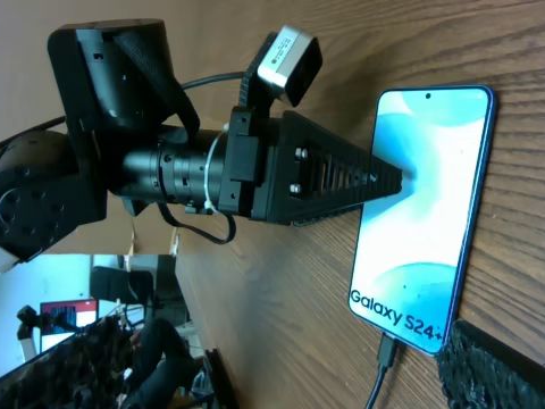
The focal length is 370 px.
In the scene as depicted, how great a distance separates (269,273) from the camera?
449 mm

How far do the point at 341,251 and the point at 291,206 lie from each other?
119 millimetres

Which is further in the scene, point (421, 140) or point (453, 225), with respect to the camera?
point (421, 140)

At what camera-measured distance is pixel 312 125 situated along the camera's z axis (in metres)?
0.215

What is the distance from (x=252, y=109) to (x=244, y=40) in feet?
1.335

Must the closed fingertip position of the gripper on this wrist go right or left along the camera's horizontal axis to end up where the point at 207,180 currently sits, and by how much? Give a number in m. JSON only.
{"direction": "left", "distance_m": 0.046}

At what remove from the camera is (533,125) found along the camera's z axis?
0.176 metres

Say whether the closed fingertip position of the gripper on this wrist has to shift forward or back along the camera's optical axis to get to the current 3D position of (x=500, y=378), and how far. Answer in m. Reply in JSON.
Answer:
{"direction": "back", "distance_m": 0.027}

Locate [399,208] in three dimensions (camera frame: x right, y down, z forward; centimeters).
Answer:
(8.6, 0.3, 24.5)

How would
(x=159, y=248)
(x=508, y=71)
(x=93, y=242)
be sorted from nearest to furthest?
(x=508, y=71)
(x=93, y=242)
(x=159, y=248)

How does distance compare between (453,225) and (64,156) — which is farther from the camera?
(64,156)

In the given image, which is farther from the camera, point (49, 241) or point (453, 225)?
point (49, 241)

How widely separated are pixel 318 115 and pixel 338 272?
0.504 feet

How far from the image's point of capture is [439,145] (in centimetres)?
21.7

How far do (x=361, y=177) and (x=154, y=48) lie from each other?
14.4cm

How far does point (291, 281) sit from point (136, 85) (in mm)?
252

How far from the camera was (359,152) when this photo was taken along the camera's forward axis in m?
0.217

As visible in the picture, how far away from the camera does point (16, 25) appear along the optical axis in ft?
2.440

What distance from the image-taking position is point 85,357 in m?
0.075

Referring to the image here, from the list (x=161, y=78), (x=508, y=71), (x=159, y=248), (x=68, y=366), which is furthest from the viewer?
(x=159, y=248)

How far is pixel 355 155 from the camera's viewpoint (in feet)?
0.713

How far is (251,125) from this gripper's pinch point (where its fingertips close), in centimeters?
14.5

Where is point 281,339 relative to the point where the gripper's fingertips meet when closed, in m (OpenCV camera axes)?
(0.005, 0.116, 0.318)

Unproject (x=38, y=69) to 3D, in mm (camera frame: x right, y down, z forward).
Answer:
(-488, -281, 787)

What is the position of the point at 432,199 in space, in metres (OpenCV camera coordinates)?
(0.098, -0.003, 0.220)

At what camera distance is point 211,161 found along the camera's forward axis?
0.236 meters

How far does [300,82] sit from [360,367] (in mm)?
222
